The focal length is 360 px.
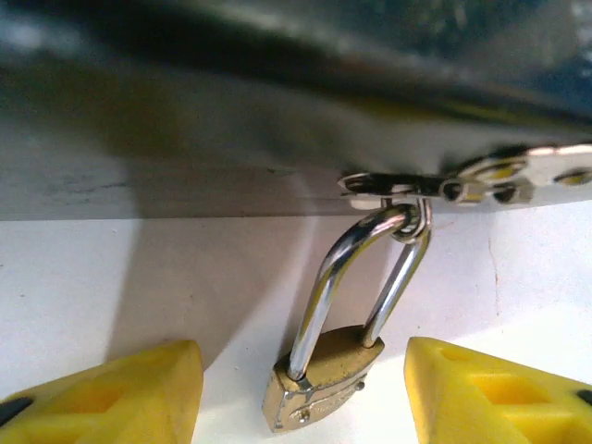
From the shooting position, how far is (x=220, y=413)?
97 mm

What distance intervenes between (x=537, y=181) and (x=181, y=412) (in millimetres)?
80

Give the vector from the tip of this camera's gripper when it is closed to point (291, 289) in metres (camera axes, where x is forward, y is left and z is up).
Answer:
(0.018, 0.003, 0.014)

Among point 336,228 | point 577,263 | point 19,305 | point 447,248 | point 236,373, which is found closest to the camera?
point 19,305

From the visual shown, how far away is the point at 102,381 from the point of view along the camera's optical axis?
71mm

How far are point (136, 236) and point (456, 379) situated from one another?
79 mm

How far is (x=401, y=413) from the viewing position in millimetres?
127

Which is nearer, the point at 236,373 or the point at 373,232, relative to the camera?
the point at 373,232

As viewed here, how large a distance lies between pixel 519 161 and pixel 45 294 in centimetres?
9.4

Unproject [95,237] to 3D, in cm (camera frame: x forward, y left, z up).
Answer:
(8.7, 4.9, -0.4)

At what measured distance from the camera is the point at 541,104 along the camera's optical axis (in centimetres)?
3.1

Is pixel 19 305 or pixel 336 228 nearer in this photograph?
pixel 19 305

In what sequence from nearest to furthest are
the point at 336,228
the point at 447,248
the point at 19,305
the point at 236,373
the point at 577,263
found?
the point at 19,305
the point at 236,373
the point at 336,228
the point at 447,248
the point at 577,263

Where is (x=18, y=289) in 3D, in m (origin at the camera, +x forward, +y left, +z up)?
(0.079, 0.061, -0.015)

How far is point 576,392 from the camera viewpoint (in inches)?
2.49

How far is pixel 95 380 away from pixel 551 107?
84mm

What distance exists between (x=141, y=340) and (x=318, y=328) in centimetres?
4.7

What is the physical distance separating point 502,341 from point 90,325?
6.28 inches

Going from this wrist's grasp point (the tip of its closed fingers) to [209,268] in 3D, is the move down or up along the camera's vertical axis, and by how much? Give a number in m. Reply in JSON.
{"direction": "up", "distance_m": 0.021}

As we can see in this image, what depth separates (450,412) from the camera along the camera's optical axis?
6.7cm

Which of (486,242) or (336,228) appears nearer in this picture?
(336,228)

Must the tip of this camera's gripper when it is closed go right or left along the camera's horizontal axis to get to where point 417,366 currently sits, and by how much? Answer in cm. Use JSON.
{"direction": "right", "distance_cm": 2.6}

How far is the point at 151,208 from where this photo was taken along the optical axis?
75 mm

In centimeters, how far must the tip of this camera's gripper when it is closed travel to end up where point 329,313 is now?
2.5

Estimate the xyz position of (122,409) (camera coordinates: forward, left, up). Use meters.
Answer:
(0.060, 0.029, -0.032)

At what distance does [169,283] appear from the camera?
0.094m

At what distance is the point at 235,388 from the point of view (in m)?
0.100
